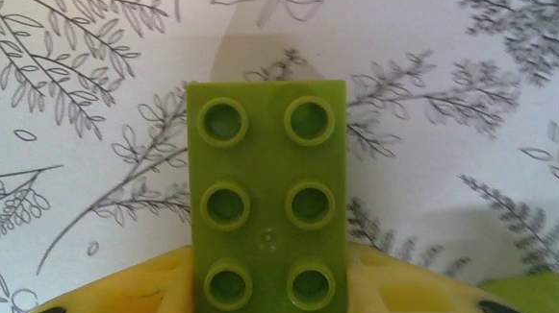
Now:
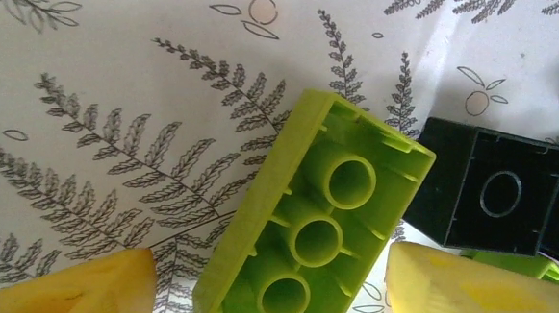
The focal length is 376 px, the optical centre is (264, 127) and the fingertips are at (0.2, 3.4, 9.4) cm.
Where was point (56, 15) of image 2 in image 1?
[377, 146]
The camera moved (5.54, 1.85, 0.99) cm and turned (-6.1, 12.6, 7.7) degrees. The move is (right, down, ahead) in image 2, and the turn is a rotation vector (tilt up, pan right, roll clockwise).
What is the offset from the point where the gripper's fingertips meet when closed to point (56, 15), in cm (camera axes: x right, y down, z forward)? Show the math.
In image 1: (377, 146)
Lens distortion: small
With the camera's turn undone = (377, 146) rotated by (6.1, -12.6, -7.7) degrees = (290, 97)
Shift in x = 290 - 56 = 234 px
Pixels from centre = 290 - 264 = 26 px
Depth = (focal length · move right - pixels from centre · move ahead) / shift = (376 · 5.54 - 26 · 0.99) / 234 = (2083.04 - 25.74) / 234 = 2057.3 / 234 = 8.8 cm
Right of the camera = (x - centre x) · depth / focal length = (56 - 264) · 8.8 / 376 = -4.9 cm
Down from the camera = (y - centre y) · depth / focal length = (15 - 127) · 8.8 / 376 = -2.6 cm
From the fingertips = (right, down, depth) - fingertips = (-4.9, -2.6, 8.8) - (0.2, 3.4, 9.4) = (-5.1, -6.0, -0.6) cm
If I closed now, would that point be between the fingertips? no
